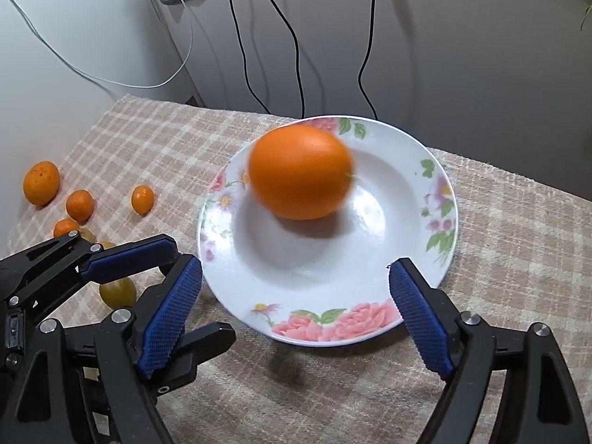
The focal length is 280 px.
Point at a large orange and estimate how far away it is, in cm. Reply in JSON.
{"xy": [300, 166], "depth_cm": 16.7}
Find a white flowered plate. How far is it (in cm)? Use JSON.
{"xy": [305, 282], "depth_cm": 17.8}
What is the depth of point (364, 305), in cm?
14.6
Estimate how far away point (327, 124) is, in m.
0.230
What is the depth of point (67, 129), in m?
0.373
